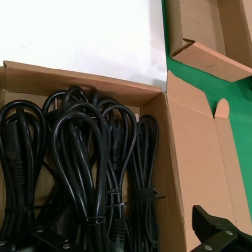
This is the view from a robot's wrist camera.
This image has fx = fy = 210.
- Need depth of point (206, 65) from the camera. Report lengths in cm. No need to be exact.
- roughly 40 cm
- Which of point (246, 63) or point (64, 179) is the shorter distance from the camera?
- point (64, 179)
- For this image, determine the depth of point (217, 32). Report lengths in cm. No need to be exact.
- roughly 48 cm
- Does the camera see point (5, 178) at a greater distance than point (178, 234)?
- no
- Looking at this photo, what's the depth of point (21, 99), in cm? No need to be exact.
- roughly 22 cm
